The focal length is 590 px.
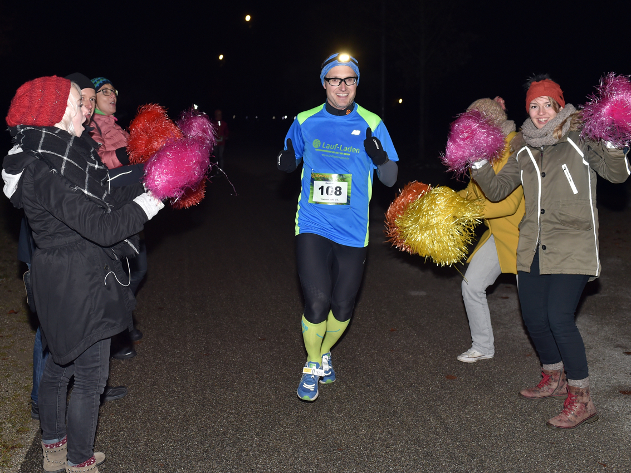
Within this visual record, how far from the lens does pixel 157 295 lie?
6.87m

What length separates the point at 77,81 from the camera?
4.15 metres

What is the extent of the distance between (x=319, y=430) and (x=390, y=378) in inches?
38.0

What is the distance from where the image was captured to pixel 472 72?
35.4 meters

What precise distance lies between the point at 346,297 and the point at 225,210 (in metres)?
9.09

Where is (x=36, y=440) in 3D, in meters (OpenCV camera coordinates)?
(-1.76, 1.29, 3.70)

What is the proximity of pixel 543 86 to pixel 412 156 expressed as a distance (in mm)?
22698

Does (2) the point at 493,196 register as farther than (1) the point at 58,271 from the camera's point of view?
Yes

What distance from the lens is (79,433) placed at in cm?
304

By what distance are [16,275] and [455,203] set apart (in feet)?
20.2

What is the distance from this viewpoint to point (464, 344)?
17.2 feet

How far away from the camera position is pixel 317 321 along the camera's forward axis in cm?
422

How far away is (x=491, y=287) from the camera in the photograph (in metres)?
6.97

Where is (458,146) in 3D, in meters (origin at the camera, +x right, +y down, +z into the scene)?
(0.95, -0.61, 3.95)

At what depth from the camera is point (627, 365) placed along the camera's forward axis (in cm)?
469

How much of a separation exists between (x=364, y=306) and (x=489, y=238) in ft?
6.97

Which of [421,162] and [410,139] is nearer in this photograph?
[421,162]

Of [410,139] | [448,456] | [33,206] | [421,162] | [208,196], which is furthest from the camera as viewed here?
[410,139]

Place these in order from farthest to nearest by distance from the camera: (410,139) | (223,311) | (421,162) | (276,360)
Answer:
(410,139) > (421,162) > (223,311) > (276,360)

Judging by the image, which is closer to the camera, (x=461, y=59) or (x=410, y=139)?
(x=461, y=59)

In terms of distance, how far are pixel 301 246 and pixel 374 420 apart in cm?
128

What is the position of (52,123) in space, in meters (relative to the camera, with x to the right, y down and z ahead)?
(-1.29, -0.55, 2.88)

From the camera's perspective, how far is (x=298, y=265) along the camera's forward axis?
4.27 meters
